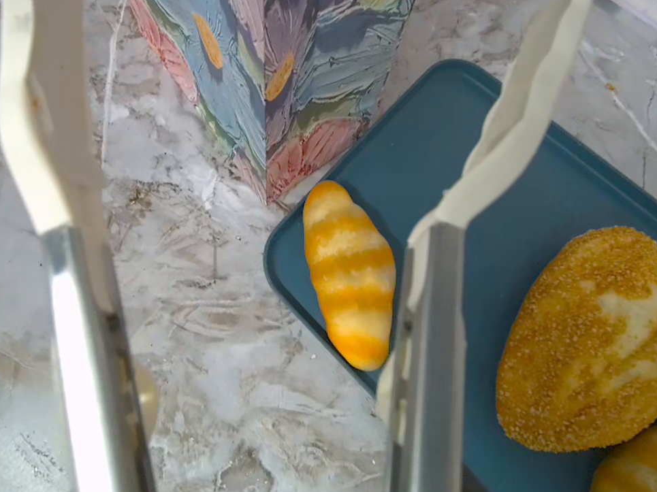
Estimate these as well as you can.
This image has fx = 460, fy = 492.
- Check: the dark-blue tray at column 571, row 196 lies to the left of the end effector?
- No.
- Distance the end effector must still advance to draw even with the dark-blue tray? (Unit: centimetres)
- Approximately 28.2 cm.
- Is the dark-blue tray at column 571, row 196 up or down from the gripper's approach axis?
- Down.
